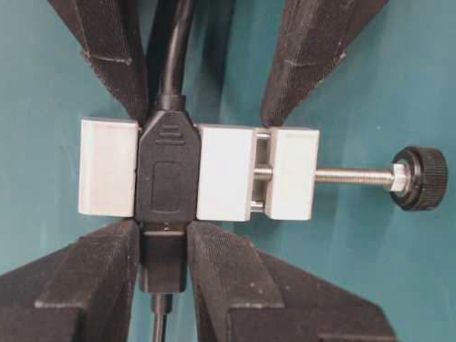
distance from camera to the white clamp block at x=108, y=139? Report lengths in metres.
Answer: roughly 0.157 m
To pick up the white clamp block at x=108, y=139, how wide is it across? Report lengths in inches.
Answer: roughly 0.6 in
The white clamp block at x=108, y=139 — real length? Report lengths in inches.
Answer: roughly 1.0 in
